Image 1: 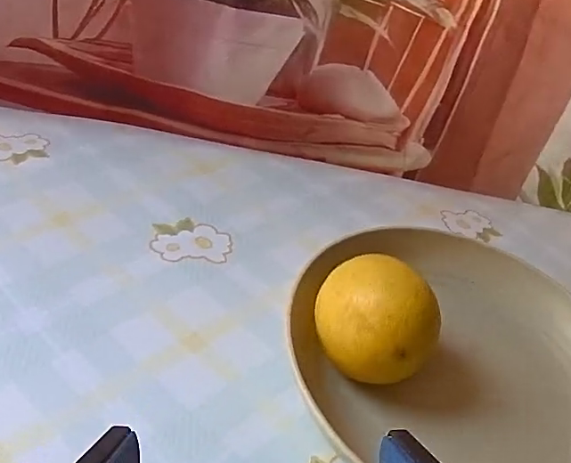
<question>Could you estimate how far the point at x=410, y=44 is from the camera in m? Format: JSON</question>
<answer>{"answer_m": 0.491}</answer>
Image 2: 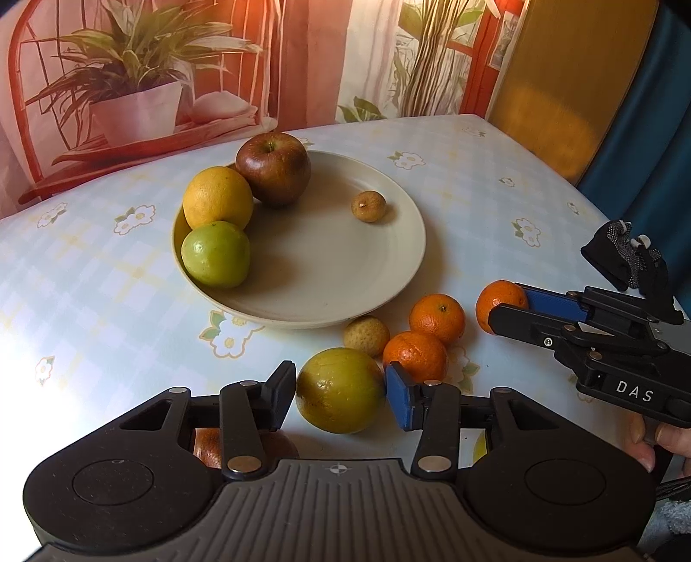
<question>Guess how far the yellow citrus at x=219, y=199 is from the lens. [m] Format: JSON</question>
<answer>{"answer_m": 0.199}</answer>
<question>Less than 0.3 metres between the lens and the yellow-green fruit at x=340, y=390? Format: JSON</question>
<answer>{"answer": true}</answer>
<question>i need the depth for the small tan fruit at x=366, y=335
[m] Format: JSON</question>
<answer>{"answer_m": 0.176}</answer>
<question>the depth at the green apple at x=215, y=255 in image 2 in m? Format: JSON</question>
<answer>{"answer_m": 0.179}</answer>
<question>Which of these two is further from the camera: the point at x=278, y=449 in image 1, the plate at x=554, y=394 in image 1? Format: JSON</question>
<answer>{"answer": "plate at x=554, y=394 in image 1"}</answer>
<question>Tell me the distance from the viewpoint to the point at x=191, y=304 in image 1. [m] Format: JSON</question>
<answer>{"answer_m": 0.305}</answer>
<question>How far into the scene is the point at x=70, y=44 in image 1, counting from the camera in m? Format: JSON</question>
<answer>{"answer_m": 0.480}</answer>
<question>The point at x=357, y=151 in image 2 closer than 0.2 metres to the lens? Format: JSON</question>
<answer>{"answer": false}</answer>
